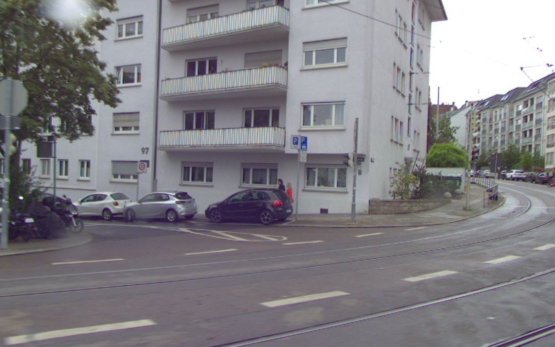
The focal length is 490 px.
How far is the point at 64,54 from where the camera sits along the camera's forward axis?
16.2 m

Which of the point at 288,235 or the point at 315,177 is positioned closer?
the point at 288,235

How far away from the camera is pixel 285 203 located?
21568 millimetres

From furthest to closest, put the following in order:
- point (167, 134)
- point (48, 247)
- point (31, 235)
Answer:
point (167, 134) > point (31, 235) > point (48, 247)

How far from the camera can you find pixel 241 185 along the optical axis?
25.9 meters

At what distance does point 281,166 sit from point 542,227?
11.5m

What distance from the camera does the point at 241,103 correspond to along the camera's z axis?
25938 mm

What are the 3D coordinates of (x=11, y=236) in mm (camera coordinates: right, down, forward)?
(-7661, 1732, 13113)

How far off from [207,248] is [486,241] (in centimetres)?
727

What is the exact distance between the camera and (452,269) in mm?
9052

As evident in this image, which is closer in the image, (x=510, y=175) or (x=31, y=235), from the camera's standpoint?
(x=31, y=235)

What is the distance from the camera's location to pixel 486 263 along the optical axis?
9.89 meters

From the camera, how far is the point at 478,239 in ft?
45.5

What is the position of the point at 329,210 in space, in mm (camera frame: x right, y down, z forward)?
(2432, 1677, 23664)

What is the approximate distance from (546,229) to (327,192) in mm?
9463

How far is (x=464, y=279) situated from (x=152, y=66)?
2363 cm

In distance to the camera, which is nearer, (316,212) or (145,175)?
(316,212)

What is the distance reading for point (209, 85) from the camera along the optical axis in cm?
2527

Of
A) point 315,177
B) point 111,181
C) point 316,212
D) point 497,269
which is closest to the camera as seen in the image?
point 497,269

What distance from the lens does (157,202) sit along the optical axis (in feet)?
76.4

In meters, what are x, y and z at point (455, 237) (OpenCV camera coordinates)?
(4.95, 1.74, 14.43)

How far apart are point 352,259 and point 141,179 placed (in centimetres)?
2063

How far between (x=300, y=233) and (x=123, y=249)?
5955 mm
